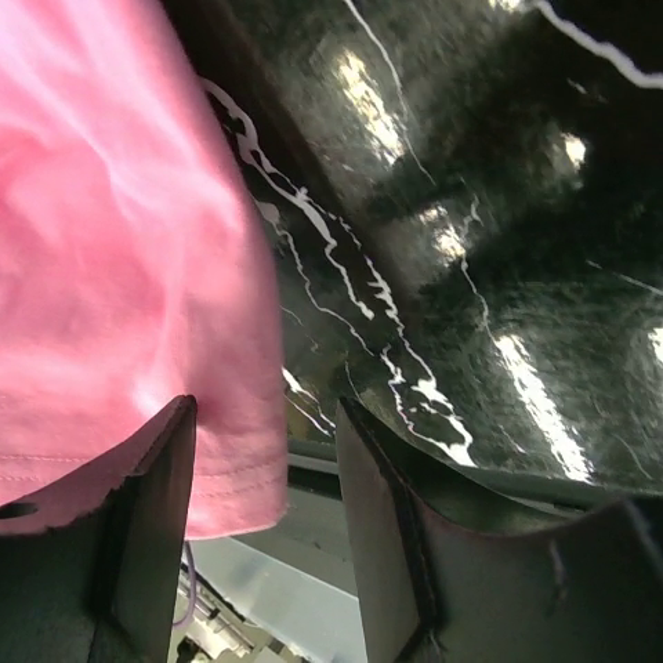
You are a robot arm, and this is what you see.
**How far does the hand need to go straight ahead to be even with the cloth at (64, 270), in centimeters? Leave out the unit.**
4.3

**Q: lateral offset of the cloth from the end effector's fingertips. [centimeters] Leave out the unit. Count right as positive.**
-6.2

